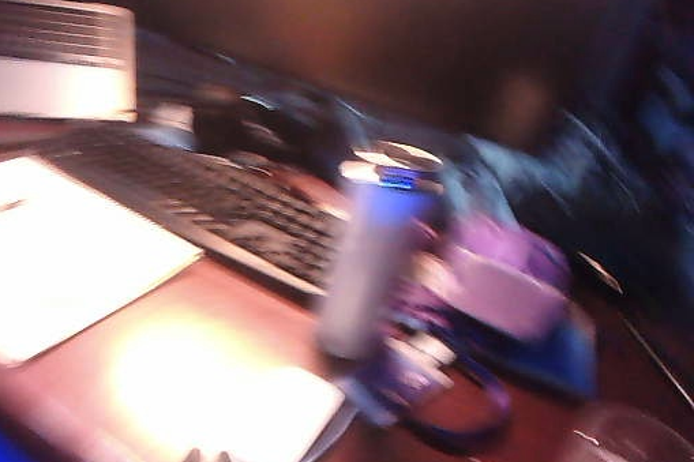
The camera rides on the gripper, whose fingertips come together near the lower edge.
Does aligning the hand with the white mouse near x=288, y=420 involve moving right? Yes
What distance along the pointing axis separates the jaws from the white mouse near x=288, y=420? 0.278m
